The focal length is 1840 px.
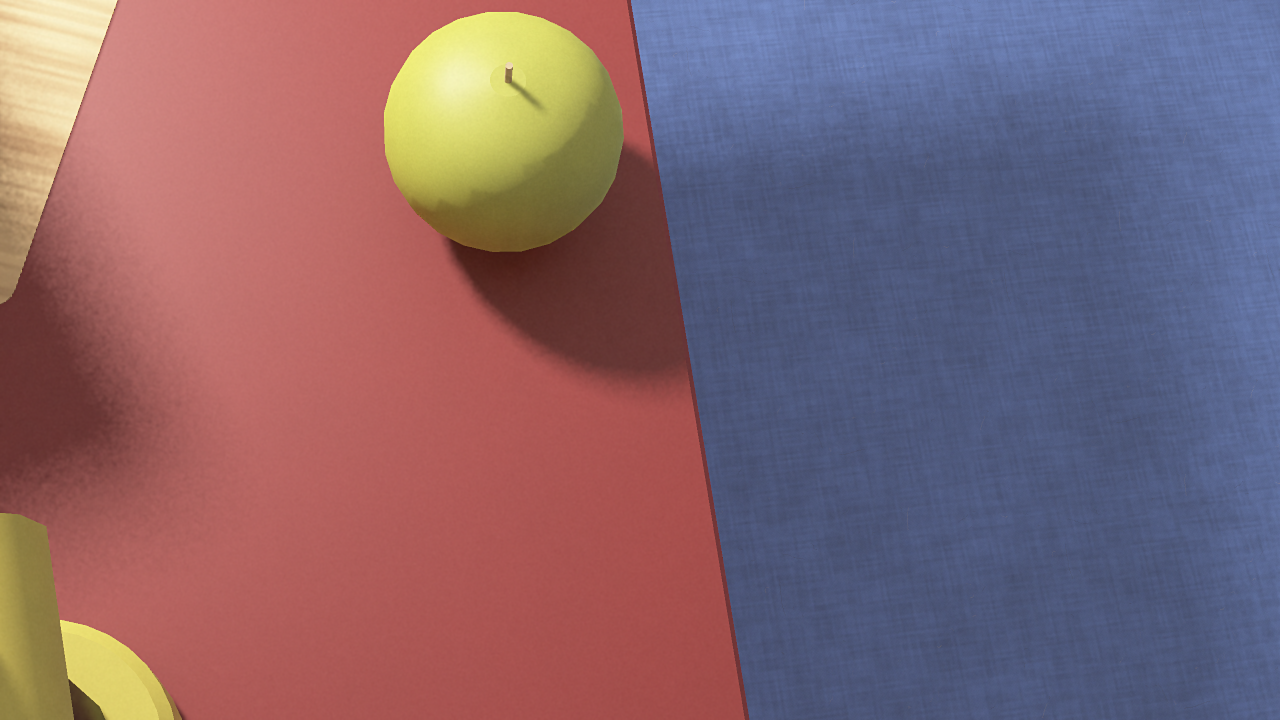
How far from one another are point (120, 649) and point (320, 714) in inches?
2.79

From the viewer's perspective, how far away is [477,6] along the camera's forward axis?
704 mm

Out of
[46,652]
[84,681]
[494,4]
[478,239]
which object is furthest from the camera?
[494,4]

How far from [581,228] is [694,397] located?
0.076 m

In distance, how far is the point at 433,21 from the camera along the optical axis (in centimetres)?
70.0

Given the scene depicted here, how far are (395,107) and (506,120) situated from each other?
1.71 inches

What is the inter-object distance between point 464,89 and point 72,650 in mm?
218

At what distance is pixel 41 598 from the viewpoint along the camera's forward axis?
1.478 ft

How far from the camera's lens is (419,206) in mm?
631

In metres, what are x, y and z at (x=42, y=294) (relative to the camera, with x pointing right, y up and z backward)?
(-0.210, 0.023, -0.649)

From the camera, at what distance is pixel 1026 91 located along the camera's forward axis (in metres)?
1.592

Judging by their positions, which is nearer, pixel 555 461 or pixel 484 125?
pixel 484 125

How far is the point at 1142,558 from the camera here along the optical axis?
1.463 meters

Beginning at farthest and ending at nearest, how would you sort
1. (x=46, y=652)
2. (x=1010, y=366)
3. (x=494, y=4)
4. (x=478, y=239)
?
(x=1010, y=366) → (x=494, y=4) → (x=478, y=239) → (x=46, y=652)

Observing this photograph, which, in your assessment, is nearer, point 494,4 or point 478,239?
point 478,239

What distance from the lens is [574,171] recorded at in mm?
617

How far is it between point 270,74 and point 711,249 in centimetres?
85.0

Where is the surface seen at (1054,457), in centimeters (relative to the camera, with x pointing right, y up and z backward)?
(33.4, -7.9, -148.3)

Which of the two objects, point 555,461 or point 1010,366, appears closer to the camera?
point 555,461

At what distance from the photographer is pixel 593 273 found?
2.208 ft

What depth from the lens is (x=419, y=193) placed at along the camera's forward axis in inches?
24.58

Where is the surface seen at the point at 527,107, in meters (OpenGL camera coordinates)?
(-0.037, 0.083, -0.608)

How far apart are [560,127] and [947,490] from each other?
2.997 ft
